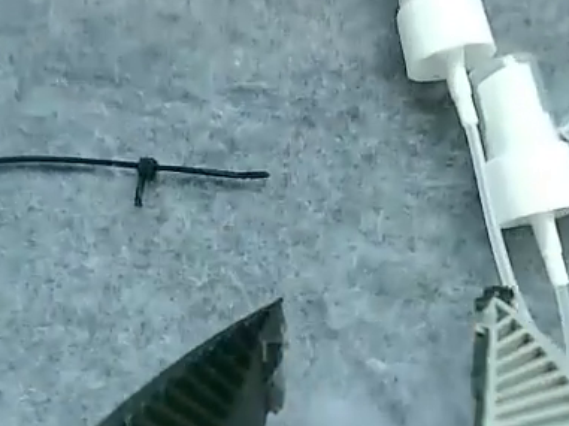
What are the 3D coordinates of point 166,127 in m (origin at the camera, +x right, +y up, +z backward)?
(-0.034, 0.025, -0.197)

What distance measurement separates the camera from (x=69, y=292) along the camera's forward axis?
0.20 m

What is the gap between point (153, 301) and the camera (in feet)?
0.63

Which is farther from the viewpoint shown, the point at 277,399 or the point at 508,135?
the point at 508,135

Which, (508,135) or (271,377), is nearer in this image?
(271,377)

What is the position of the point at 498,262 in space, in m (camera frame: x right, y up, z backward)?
(0.052, -0.012, -0.163)

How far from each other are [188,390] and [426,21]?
0.11 m

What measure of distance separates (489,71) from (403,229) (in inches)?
1.83

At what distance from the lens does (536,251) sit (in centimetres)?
17.7

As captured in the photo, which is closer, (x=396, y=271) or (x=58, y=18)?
(x=396, y=271)

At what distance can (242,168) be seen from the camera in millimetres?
192

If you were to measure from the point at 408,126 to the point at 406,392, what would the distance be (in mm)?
72

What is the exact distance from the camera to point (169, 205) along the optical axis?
0.636ft

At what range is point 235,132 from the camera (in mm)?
194

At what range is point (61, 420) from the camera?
190mm

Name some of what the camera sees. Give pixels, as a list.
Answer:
- black cable tie (141, 171)

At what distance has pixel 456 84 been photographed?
0.565 feet
